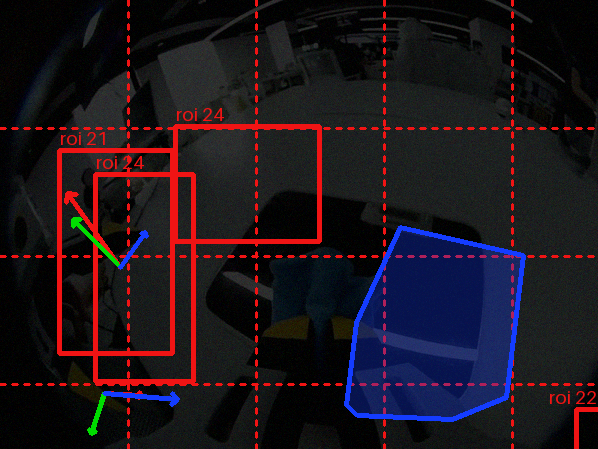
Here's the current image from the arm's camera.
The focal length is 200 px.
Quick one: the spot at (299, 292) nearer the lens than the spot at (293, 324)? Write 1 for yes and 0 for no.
0

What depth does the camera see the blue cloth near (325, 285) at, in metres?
Relative to the camera, the blue cloth near (325, 285) sits at a depth of 0.116 m.

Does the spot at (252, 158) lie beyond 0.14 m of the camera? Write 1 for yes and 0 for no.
1

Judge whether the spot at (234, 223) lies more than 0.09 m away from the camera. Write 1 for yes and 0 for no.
1

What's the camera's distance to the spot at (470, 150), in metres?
The scene depth at the spot at (470, 150) is 0.237 m.

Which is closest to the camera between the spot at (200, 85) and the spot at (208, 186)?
Comparing the spot at (200, 85) with the spot at (208, 186), the nearer to the camera is the spot at (208, 186).

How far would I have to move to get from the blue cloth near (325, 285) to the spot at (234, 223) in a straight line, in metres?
The distance of the blue cloth near (325, 285) from the spot at (234, 223) is about 0.152 m.

